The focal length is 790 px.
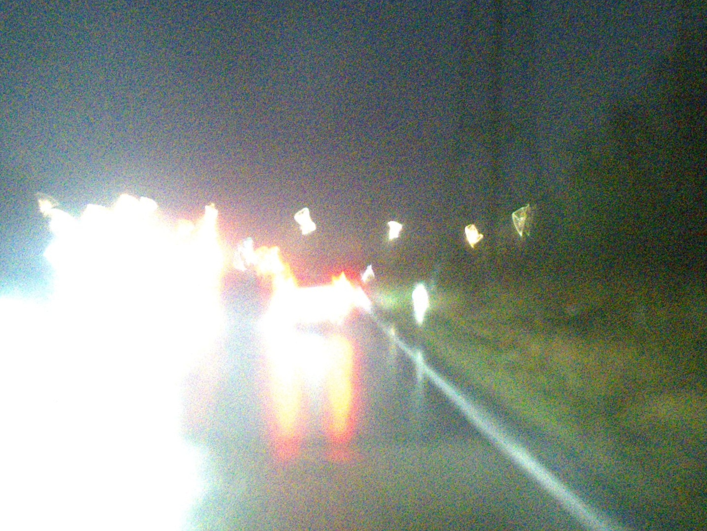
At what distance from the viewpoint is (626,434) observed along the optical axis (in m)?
7.46

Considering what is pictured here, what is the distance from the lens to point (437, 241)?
4761cm

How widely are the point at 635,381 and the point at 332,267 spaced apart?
322 inches

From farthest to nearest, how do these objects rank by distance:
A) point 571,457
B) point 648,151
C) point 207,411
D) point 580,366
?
1. point 648,151
2. point 580,366
3. point 207,411
4. point 571,457

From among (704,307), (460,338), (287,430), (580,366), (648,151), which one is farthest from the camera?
(648,151)

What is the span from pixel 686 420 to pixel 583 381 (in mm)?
2749

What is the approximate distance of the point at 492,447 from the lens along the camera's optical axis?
22.5 ft

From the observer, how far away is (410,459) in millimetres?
6459

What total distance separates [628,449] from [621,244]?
15186 millimetres

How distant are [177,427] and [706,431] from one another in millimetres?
5313

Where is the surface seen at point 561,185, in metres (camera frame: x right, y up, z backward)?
(7.52, 2.74, -28.72)

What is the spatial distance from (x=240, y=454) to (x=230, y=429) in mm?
613

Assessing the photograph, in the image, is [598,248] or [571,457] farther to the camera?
[598,248]

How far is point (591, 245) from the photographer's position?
22.6 m

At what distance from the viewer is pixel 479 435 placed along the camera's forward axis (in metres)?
7.56

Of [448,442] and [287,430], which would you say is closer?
[448,442]

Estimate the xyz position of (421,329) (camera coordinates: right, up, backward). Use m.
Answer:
(1.69, -1.51, -19.59)

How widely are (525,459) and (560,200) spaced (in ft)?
79.7

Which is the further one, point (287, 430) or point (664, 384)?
point (664, 384)

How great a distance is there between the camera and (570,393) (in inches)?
415

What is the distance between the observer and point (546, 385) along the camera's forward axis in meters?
10.9

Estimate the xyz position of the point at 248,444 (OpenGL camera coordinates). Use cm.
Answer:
(-92, -148, -689)

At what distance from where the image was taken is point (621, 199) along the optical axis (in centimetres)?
2171
